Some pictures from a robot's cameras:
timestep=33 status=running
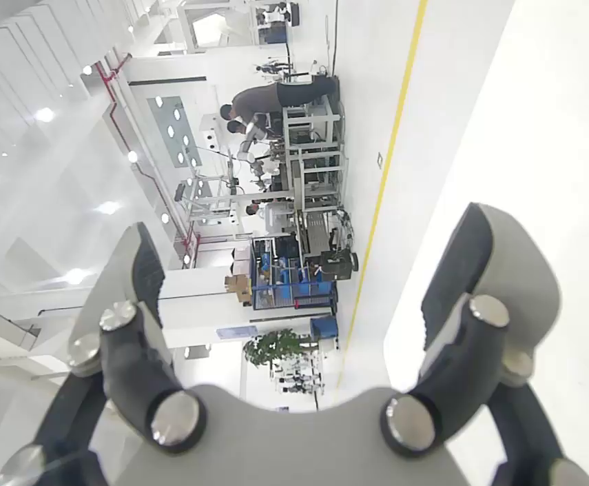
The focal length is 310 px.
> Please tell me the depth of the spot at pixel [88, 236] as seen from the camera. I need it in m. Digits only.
5.76
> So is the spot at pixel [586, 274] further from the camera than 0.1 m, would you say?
Yes
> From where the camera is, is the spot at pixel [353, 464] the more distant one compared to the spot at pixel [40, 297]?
No
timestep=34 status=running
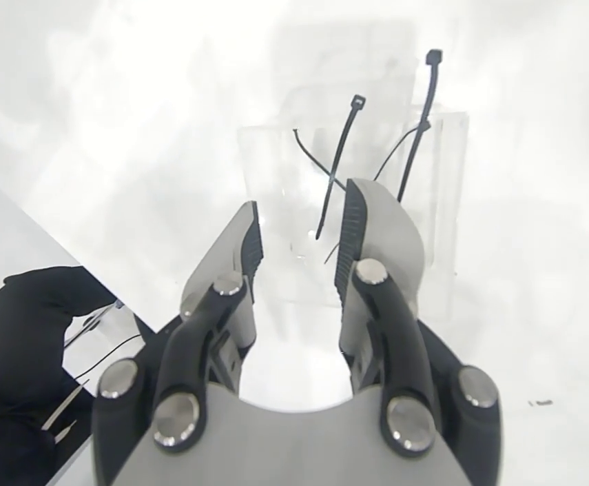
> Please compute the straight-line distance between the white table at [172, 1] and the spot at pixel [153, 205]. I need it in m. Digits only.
0.13
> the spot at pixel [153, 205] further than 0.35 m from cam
No
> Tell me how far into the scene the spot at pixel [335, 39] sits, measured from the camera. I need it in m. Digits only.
0.14
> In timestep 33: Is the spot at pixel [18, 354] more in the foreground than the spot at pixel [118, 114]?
Yes
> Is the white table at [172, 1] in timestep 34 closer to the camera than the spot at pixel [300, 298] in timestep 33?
Yes
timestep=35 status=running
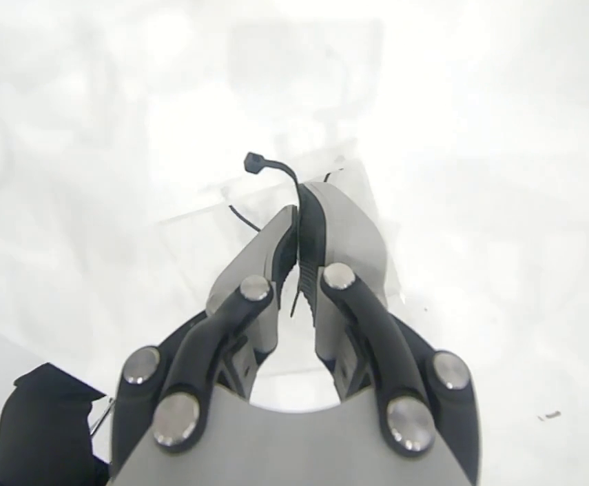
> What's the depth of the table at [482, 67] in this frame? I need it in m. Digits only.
0.12
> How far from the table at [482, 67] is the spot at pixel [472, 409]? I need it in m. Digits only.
0.12
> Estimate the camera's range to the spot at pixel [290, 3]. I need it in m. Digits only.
0.12
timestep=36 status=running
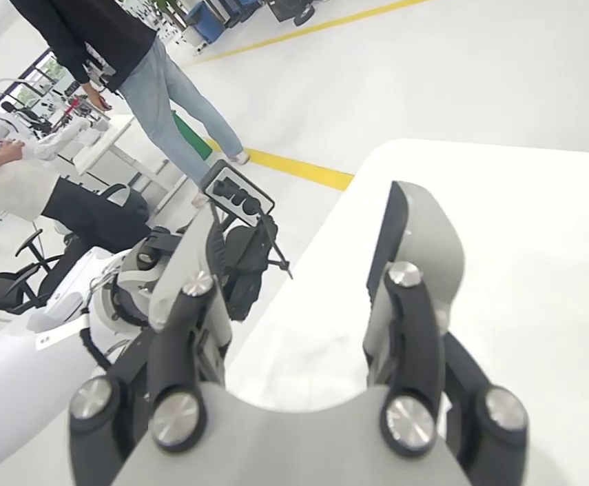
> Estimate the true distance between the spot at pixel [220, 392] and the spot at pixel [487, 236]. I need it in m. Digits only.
0.37
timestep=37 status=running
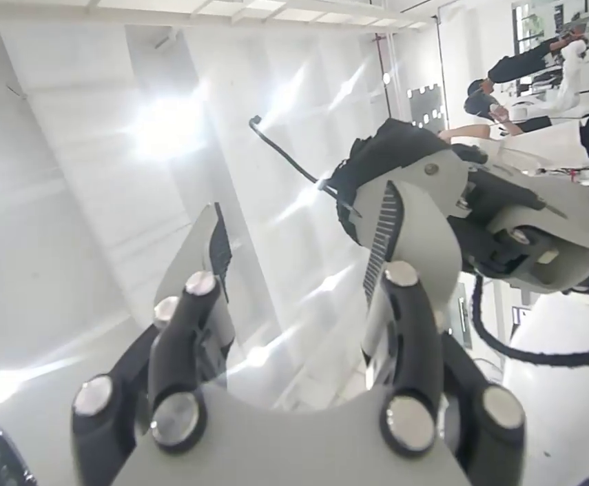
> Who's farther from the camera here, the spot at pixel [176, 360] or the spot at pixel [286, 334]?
spot at pixel [286, 334]
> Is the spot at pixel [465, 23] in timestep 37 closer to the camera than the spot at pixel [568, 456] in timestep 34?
No
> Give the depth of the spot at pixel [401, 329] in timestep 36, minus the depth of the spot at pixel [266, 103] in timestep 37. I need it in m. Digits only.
-5.22
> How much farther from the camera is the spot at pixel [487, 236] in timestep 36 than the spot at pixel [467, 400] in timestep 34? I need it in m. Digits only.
0.29
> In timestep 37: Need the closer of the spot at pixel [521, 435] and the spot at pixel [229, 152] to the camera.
spot at pixel [521, 435]
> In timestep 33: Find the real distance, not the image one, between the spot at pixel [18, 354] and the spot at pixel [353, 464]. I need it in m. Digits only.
6.42
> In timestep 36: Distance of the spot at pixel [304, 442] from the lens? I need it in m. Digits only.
0.06
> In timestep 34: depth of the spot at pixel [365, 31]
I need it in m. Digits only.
0.13
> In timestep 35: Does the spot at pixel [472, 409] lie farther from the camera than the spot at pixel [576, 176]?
No
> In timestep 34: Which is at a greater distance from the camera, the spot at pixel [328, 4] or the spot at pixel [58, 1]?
spot at pixel [58, 1]
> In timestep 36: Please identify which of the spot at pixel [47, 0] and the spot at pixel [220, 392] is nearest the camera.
spot at pixel [220, 392]
